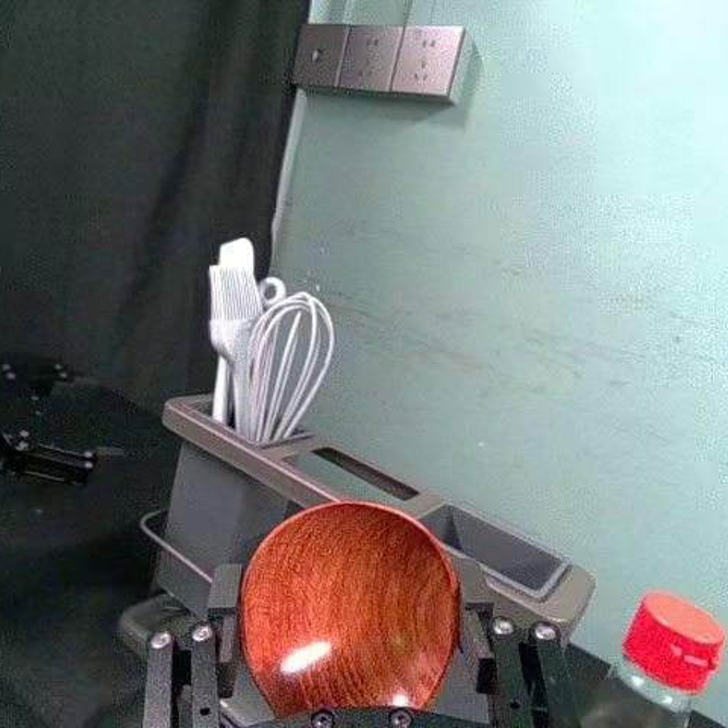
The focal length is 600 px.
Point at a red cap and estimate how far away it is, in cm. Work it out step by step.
Position in the image: (675, 640)
Endpoints: (656, 678), (692, 606)
Size in pixels = sqrt((692 - 656)^2 + (678 - 606)^2) = 80 px
Actual size: about 3.1 cm
Distance = focal length * actual size / size in pixels = 600 * 3.1 / 80 = 23.2 cm
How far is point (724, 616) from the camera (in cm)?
68.4
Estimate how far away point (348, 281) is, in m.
0.930
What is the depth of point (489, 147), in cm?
79.1
